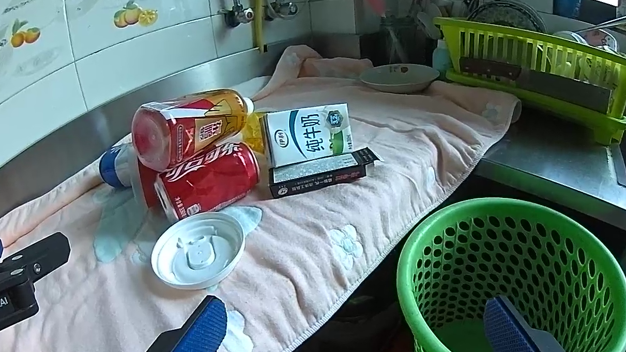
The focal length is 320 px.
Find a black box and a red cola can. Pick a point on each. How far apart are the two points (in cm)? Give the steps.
Black box: pixel (322, 172), depth ≈ 35.1 cm
Red cola can: pixel (208, 180), depth ≈ 30.4 cm
Difference in the image plane ≈ 11.5 cm
Depth difference = 35.1 - 30.4 = 4.7 cm
Straight-line distance = √(difference in the image plane² + depth difference²) = √(11.5² + 4.7²) = 12.4 cm
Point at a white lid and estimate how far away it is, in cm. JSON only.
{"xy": [198, 249], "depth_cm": 27.7}
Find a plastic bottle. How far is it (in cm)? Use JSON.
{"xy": [187, 128], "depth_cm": 27.7}
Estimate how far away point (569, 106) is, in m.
0.457
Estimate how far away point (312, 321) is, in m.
0.267
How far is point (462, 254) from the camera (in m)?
0.409
